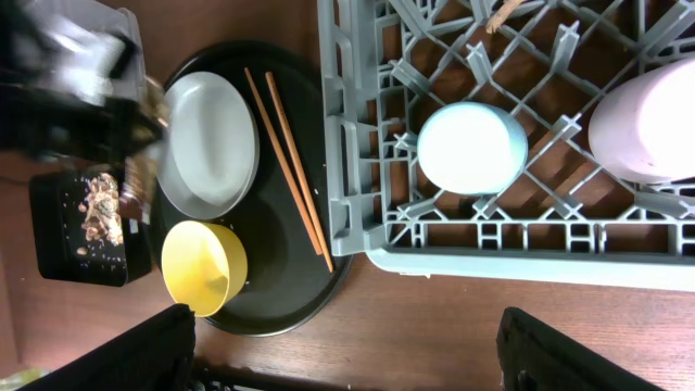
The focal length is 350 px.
Compared with the fingertips, the pink cup located at 652,120 sits off to the side by 15.7 centimeters to the right.
In the gripper's forward direction, the gap from the tips to the pink cup located at 652,120 measures 10.8 centimeters.
In end-effector coordinates, the vertical delta from the gripper's pointing axis to the pink cup located at 652,120 is 3.2 centimeters up.
